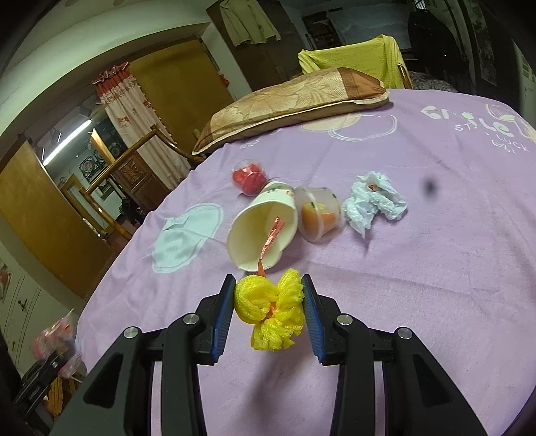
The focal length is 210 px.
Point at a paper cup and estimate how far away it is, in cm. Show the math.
Position in the image: (252, 224)
Edge pixels: (240, 211), (289, 243)
Size in pixels = sqrt((289 - 240)^2 + (243 - 211)^2) = 59 px
Real size ≈ 4.7 cm
Depth = focal length * real size / size in pixels = 210 * 4.7 / 59 = 16.7 cm
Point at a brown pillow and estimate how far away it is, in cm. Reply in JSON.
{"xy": [334, 91], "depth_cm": 39.6}
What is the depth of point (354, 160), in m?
0.270
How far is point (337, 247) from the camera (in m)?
0.185
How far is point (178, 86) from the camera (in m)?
1.565
